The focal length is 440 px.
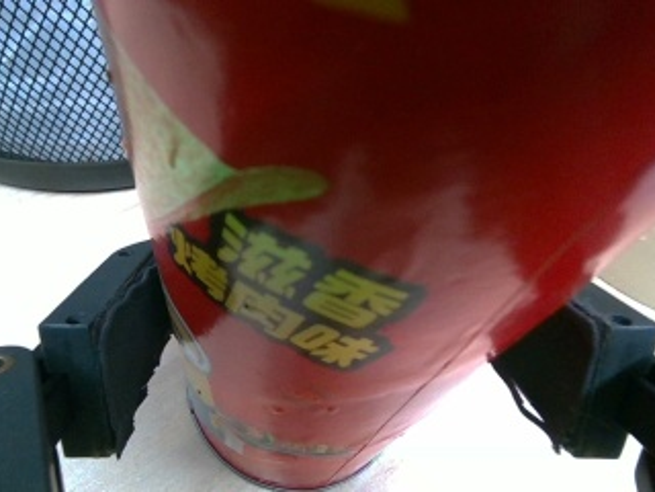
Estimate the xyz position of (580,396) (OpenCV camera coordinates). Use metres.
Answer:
(0.041, 0.025, 0.076)

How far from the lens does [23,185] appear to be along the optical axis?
17.0cm

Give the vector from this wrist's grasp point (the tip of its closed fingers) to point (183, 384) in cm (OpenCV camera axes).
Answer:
(-4.6, 3.8, 2.5)

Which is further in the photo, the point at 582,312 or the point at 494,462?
the point at 494,462

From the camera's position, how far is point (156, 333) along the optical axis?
0.275 ft

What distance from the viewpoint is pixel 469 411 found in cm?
14.8

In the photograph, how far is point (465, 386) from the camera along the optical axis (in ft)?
0.500

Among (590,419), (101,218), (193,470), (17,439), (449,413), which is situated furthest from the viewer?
(101,218)

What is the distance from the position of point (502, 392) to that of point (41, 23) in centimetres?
19.9

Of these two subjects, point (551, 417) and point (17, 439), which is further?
point (551, 417)

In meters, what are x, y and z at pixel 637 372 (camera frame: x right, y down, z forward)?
(0.049, 0.020, 0.076)

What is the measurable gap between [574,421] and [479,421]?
7.4 centimetres

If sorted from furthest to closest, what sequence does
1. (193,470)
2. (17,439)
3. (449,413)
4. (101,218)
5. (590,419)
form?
(101,218) → (449,413) → (193,470) → (590,419) → (17,439)

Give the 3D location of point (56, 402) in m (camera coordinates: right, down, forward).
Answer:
(-0.040, 0.023, 0.062)

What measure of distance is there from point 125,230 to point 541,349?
0.483ft

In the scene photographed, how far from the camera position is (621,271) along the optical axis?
18.6cm

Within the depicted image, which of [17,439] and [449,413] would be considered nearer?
[17,439]

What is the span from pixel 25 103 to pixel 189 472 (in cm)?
14.3

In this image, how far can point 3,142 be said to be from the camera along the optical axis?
0.162 m

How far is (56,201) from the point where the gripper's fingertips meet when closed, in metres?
0.128

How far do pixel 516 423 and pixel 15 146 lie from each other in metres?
0.208

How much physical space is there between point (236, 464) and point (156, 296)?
0.150ft

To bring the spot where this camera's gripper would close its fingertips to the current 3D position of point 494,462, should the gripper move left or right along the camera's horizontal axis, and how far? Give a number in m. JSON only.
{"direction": "right", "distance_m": 0.051}

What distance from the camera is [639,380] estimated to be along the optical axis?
74 millimetres

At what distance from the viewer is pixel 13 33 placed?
5.48 inches

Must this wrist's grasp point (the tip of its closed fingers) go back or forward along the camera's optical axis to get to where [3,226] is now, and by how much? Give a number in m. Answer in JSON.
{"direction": "forward", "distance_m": 0.049}

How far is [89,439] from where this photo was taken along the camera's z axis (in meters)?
0.067
